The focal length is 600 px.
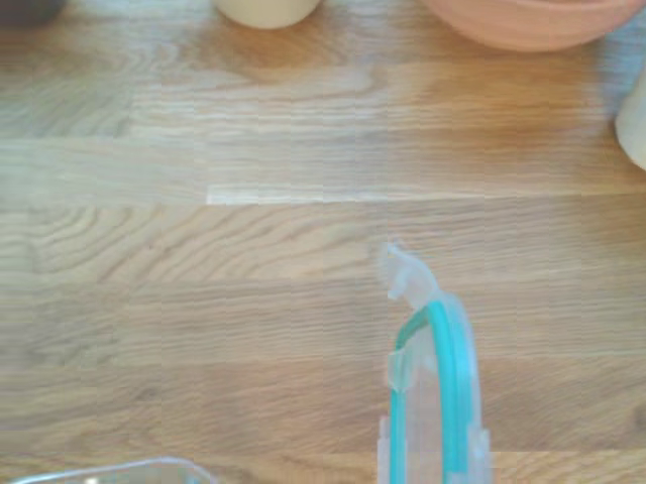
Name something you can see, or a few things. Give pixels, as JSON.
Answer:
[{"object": "container", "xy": [122, 471]}, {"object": "lid", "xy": [436, 388]}]

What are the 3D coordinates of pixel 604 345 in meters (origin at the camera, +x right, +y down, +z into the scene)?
(0.160, 0.058, 0.358)

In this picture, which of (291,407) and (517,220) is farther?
(517,220)

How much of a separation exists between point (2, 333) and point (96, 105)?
159 millimetres

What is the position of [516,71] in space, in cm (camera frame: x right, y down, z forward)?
(12.7, -12.0, 41.9)

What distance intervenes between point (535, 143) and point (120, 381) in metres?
0.298

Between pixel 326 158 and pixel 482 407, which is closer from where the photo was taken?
pixel 482 407

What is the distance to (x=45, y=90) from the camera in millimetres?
414

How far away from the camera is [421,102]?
0.411m

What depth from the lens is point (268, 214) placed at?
15.11 inches

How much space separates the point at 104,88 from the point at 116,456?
239 mm

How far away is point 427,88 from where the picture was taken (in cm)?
41.4

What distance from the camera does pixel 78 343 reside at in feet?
1.173

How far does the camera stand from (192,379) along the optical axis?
0.351m

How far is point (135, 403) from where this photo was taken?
1.136 feet

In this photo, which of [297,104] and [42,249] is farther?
[297,104]

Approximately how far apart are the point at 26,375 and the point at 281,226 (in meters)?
0.171

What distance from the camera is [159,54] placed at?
423 millimetres
